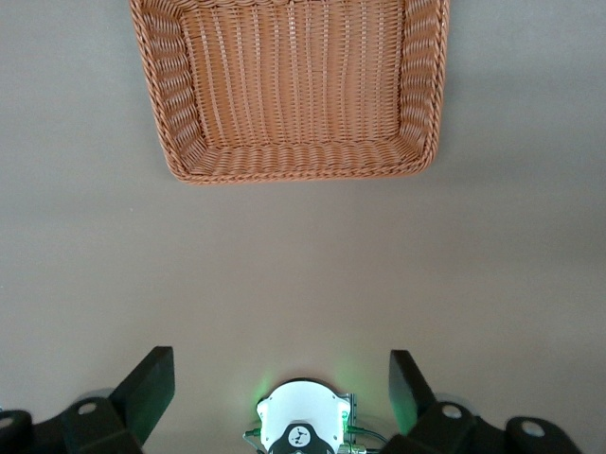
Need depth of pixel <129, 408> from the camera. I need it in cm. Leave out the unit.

11.4

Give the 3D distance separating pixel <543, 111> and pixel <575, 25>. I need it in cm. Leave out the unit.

10.1

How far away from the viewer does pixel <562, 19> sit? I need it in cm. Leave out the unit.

44.7

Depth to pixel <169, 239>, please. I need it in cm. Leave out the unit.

59.1

